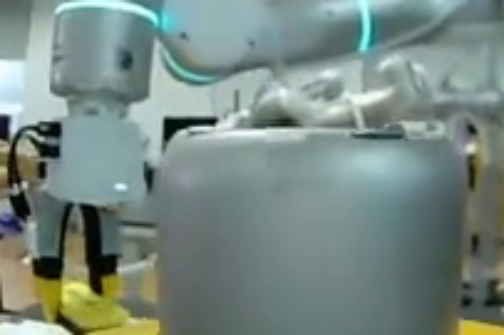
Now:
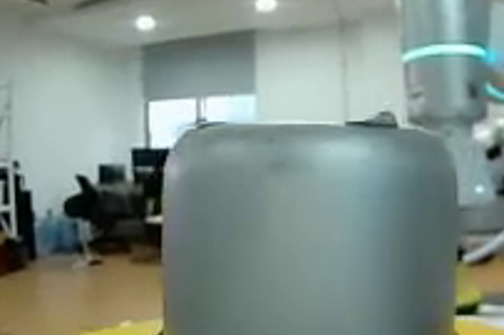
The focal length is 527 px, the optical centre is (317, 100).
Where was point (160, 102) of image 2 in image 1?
out of view
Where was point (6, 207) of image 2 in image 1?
out of view
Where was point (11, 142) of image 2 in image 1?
out of view
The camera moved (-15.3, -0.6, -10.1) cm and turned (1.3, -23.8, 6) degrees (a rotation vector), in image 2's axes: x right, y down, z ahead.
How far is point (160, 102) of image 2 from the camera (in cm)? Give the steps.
In image 1: out of view, so can't triangulate
Estimated depth ≈ 569.6 cm
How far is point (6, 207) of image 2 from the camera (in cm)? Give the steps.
In image 1: out of view, so can't triangulate
Estimated depth ≈ 413.6 cm
